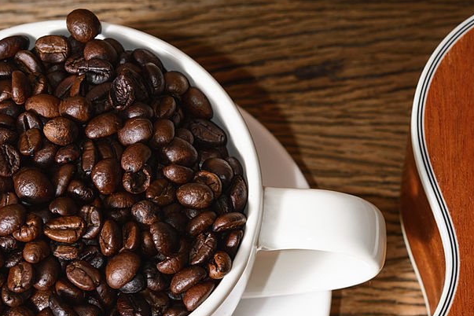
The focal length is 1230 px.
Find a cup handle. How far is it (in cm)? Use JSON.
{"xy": [315, 242], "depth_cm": 34.1}
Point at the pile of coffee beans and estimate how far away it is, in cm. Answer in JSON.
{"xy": [60, 199], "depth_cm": 32.7}
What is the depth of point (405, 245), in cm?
43.4
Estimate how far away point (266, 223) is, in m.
0.343
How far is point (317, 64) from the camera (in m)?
0.454
